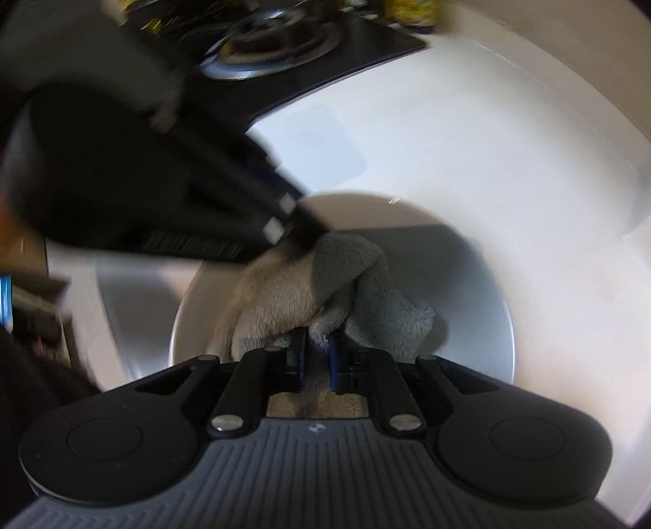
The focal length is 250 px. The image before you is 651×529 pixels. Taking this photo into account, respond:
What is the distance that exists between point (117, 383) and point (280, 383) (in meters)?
0.310

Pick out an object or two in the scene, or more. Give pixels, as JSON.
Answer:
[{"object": "cloth", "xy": [334, 277]}, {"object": "bowl", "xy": [476, 293]}]

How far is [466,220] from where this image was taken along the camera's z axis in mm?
273

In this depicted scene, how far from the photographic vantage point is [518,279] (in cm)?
23.8

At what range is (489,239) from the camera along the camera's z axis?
261 millimetres

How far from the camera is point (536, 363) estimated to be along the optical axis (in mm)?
200

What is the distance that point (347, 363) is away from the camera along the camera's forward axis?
102mm

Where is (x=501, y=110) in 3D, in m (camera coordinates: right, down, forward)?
(0.331, -0.285, 0.340)

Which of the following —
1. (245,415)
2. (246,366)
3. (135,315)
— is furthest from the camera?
(135,315)

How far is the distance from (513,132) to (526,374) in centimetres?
37.6

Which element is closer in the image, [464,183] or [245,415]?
[245,415]

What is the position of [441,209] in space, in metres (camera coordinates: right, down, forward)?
(0.140, -0.065, 0.282)

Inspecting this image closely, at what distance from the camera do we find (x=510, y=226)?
0.862ft

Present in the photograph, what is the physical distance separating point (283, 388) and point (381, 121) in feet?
1.243

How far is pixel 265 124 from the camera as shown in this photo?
367 mm

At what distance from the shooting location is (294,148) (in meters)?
0.341

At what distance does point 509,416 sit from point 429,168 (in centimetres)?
31.6
